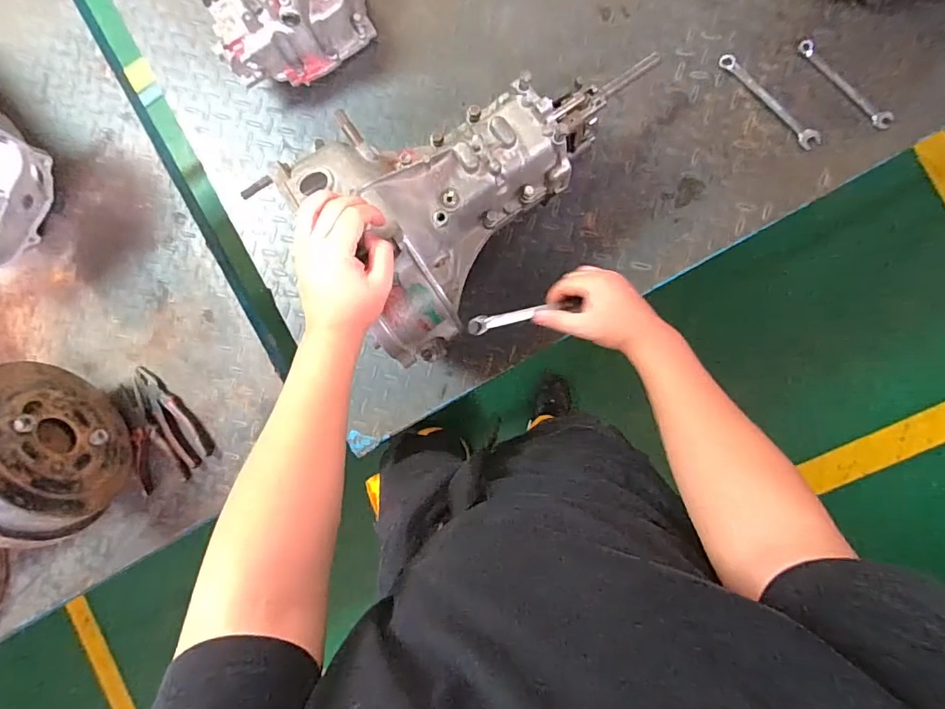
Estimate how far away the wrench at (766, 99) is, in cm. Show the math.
Edge pixels: (721, 55), (815, 146)
True span across the line of sight ≈ 18.0 cm
Apparent span = √((815 - 721)² + (146 - 55)²) = 131 px
Focal length ≈ 490 px
Depth = focal length · true span / apparent span = 490 · 18.0 / 131 = 67.3 cm
